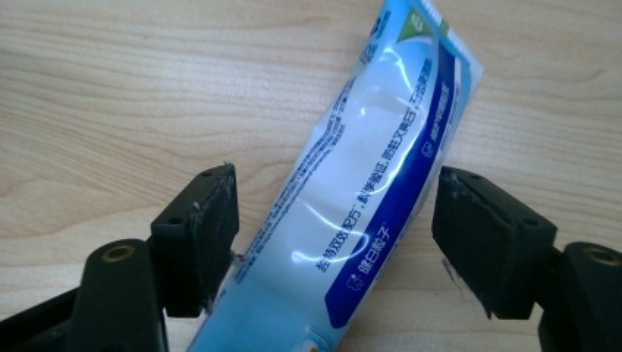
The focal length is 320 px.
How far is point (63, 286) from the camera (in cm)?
12.8
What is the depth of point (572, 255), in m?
0.062
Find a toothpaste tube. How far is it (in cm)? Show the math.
Location: (352, 194)
Edge pixels: (294, 166), (403, 229)
Size in the image = √((403 − 294)² + (229 − 166)²) = 126 px
True size ≈ 4.3 cm
Distance from the camera = focal length × true size ÷ size in the image = 320 × 4.3 ÷ 126 = 10.9 cm
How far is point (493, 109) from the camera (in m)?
0.135
